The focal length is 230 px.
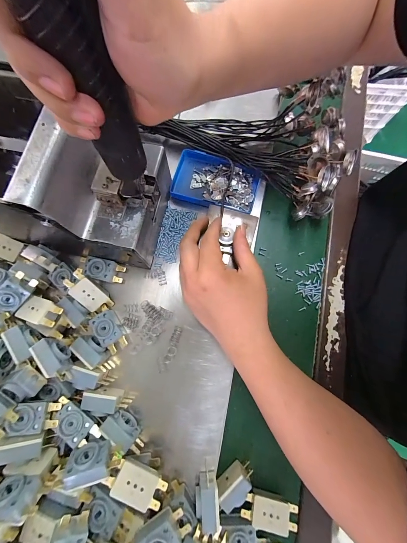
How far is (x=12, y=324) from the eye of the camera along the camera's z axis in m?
0.252

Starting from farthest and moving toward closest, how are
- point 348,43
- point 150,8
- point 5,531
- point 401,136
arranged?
point 401,136
point 348,43
point 5,531
point 150,8

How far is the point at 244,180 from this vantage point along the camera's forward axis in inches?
12.64

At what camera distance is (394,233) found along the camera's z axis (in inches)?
10.59

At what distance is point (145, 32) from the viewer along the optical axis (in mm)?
102

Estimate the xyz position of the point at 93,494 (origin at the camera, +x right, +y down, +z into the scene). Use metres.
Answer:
(-0.103, 0.210, 0.219)

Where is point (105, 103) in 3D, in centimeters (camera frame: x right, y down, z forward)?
(-5.5, -9.4, 12.8)

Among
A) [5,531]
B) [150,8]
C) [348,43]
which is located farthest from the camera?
[348,43]

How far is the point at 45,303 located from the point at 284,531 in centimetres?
34.5

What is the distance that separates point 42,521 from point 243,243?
32.2cm

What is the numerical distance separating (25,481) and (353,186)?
19.73 inches

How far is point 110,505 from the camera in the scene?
0.217m

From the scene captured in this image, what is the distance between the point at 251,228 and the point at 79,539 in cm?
33.4

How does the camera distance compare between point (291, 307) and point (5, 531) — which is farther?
point (291, 307)

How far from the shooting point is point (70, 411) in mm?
240

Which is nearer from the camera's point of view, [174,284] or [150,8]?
[150,8]

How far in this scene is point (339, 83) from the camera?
11.67 inches

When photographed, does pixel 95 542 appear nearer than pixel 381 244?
Yes

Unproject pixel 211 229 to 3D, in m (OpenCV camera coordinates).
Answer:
(0.009, -0.045, 0.253)

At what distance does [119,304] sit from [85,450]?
0.149 metres

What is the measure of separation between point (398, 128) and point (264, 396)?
72.44 inches

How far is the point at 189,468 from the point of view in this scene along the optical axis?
0.258 meters

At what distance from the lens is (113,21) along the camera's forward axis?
9.7 cm
